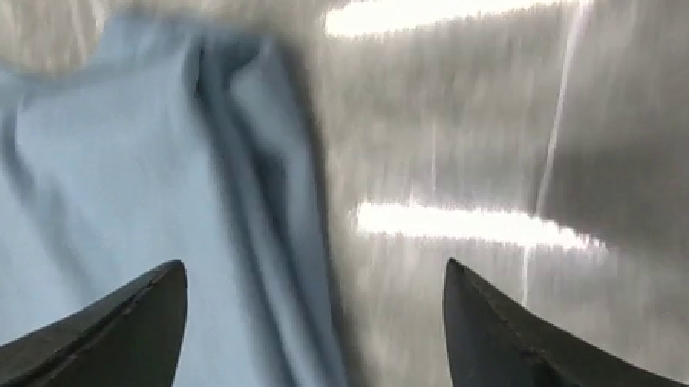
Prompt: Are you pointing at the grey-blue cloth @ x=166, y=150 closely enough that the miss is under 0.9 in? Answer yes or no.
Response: no

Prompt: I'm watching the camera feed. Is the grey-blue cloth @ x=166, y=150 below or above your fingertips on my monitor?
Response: above

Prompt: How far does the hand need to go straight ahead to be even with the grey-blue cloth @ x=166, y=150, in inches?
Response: 2.2 in

